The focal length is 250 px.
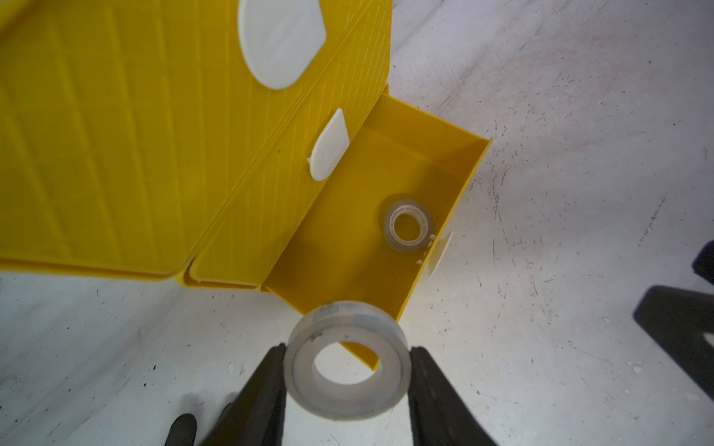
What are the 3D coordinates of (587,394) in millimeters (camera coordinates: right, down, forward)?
(186, 129, 197)

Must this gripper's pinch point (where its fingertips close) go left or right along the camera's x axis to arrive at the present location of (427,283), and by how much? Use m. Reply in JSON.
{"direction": "right", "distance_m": 0.072}

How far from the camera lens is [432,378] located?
0.254 feet

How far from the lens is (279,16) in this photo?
0.077 metres

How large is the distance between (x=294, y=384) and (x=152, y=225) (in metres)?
0.069

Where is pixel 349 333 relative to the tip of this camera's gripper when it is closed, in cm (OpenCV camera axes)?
(-0.1, -1.5, -1.2)

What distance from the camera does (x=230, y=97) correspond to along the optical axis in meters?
0.084

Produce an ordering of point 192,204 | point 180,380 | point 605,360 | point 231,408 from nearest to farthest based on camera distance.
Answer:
point 231,408 < point 192,204 < point 605,360 < point 180,380

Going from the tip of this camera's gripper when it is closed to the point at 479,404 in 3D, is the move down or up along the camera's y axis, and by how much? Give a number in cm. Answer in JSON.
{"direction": "down", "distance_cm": 9.0}

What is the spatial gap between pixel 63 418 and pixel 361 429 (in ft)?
0.944

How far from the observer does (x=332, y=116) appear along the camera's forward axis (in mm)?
153

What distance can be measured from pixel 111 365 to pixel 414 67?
0.448 metres

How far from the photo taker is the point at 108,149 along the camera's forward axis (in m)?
0.062

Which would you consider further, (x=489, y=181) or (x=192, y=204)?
(x=489, y=181)

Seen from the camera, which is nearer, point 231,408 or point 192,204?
point 231,408

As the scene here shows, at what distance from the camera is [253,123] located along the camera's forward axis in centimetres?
9.8

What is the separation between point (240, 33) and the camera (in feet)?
0.230

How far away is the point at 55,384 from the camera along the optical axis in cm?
25.1

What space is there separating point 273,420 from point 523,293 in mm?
233

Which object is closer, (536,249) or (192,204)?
(192,204)

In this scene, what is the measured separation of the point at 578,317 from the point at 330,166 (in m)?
0.240

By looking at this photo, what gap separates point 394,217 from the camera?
23.5 centimetres

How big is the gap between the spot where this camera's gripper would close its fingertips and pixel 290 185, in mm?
92

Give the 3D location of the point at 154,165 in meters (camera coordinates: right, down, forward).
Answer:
(-0.057, -0.015, 0.073)

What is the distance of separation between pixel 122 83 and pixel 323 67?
86 mm

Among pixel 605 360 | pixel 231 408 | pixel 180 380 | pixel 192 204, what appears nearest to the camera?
pixel 231 408

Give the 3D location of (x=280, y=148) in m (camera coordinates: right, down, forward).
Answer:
(-0.034, -0.033, 0.123)
